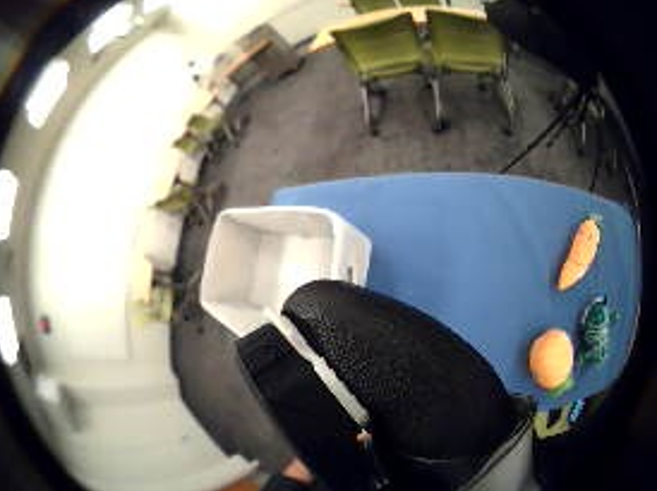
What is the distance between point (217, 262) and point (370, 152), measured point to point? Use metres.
Best guess: 1.239 m.
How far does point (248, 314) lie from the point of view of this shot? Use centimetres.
The depth is 38.3 cm.
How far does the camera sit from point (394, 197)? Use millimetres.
Maybe 379 mm.
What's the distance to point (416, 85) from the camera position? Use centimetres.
That's 114.8 cm.
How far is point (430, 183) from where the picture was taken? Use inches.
That's 13.9 in.
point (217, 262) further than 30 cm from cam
yep
